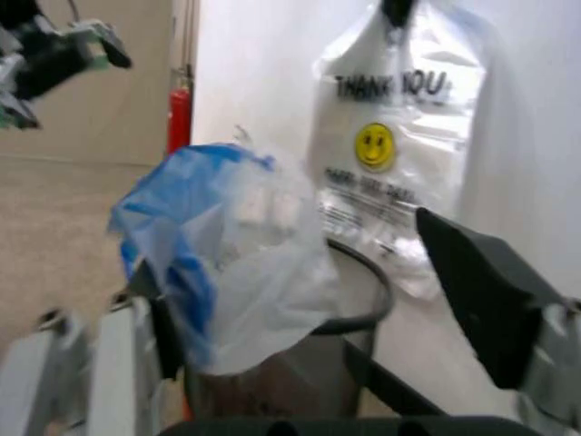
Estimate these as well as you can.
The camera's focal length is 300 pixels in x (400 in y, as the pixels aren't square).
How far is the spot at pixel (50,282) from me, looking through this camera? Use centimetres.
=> 73.9 cm
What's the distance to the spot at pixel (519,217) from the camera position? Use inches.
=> 16.9 in
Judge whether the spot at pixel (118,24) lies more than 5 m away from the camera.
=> No
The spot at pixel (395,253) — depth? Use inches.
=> 19.8 in
